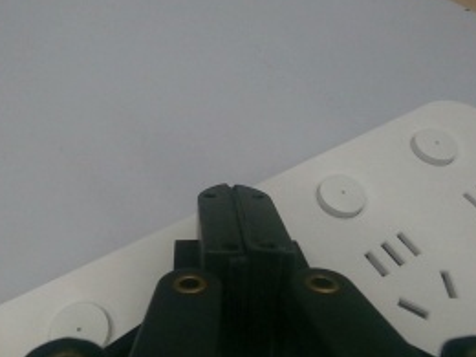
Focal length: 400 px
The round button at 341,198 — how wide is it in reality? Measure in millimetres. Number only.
15
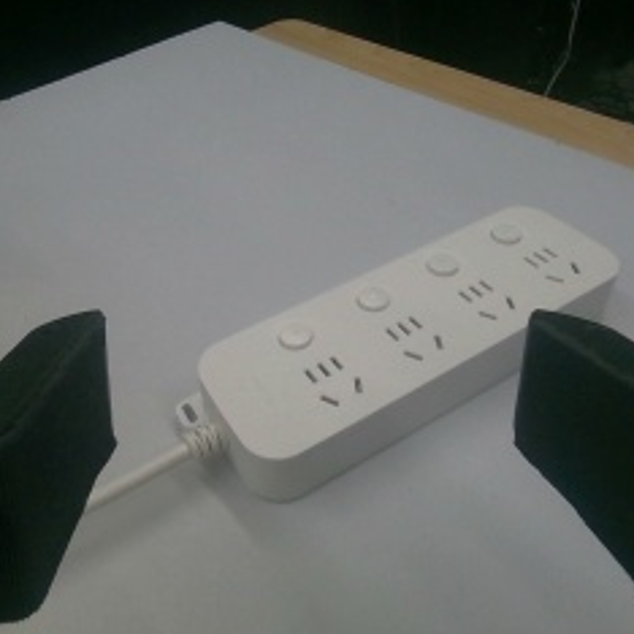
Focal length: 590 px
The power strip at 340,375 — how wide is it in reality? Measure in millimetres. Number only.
72
